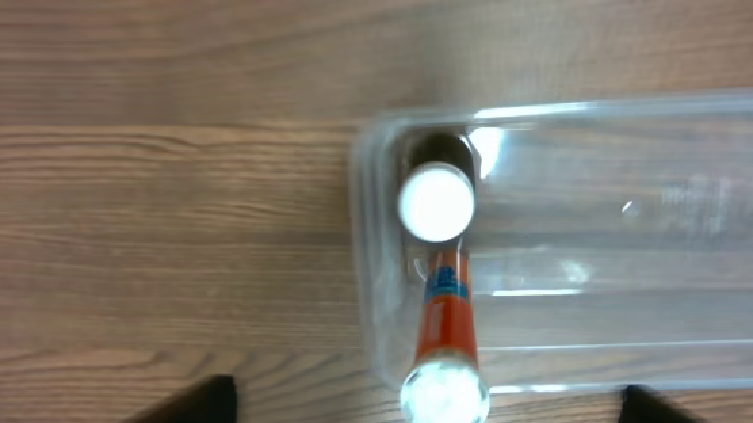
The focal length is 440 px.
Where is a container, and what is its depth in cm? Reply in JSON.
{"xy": [660, 236], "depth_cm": 28.6}
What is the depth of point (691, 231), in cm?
28.4
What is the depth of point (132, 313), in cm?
31.2
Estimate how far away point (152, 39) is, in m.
0.264
